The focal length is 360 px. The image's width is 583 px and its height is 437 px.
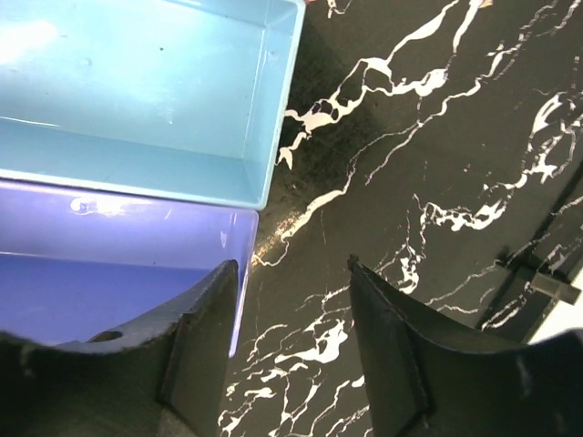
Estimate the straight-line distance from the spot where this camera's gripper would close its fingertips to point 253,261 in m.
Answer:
0.08

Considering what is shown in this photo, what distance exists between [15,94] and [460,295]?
307 mm

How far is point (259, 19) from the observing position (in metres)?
0.17

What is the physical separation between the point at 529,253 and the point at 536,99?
118mm

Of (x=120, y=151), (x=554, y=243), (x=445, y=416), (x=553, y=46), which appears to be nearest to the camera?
(x=445, y=416)

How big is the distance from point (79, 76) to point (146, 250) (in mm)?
90

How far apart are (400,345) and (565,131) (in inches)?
9.76

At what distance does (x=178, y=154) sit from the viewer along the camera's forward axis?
179 millimetres

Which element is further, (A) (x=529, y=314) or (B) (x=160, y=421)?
(A) (x=529, y=314)

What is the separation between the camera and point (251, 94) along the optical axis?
18.6 cm

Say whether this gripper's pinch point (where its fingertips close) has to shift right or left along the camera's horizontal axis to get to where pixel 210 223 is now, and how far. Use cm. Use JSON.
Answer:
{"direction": "left", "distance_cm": 4.3}

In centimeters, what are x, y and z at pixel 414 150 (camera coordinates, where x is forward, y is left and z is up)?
(22.3, -7.5, 4.5)

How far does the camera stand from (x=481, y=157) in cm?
23.4

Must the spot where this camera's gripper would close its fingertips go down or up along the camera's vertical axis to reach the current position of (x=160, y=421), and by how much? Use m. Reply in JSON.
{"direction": "down", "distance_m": 0.019}

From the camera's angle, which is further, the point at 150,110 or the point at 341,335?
the point at 341,335

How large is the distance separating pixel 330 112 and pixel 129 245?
131 mm

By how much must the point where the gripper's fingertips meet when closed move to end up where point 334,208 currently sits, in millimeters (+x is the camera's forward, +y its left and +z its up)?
(78, -27, 28)

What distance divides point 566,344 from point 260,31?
18.2 cm

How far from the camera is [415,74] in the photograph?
8.04 inches

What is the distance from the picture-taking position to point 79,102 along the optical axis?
0.17 m

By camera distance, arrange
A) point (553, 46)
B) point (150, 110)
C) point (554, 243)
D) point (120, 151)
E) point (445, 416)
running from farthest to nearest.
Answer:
point (554, 243) → point (553, 46) → point (150, 110) → point (120, 151) → point (445, 416)

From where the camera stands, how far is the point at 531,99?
0.740 feet

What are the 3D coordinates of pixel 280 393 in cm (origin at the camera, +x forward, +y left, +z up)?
(27.8, 1.2, -13.4)

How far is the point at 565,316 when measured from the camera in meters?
0.27

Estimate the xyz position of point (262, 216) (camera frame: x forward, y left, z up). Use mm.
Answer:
(219, 20, 4)

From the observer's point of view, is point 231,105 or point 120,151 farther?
point 231,105

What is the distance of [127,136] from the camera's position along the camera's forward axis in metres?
0.18
